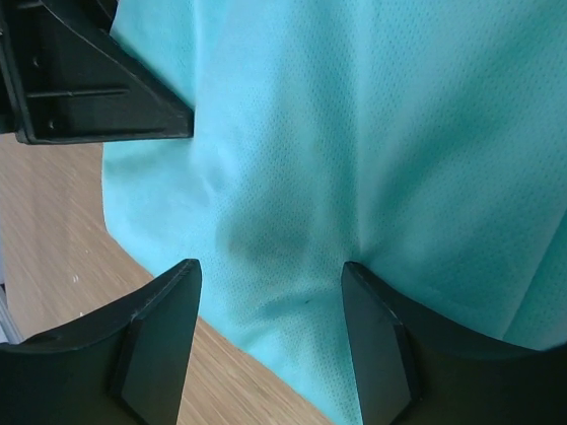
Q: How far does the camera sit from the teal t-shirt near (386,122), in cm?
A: Around 12.8 centimetres.
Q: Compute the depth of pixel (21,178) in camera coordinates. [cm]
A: Around 48.5 centimetres.
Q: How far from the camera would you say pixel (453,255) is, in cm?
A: Around 12.0 centimetres.
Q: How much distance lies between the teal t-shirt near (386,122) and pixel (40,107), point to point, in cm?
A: Around 16.8 centimetres.
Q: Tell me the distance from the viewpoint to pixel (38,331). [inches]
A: Around 22.0 inches.
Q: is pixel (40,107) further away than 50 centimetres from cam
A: No.
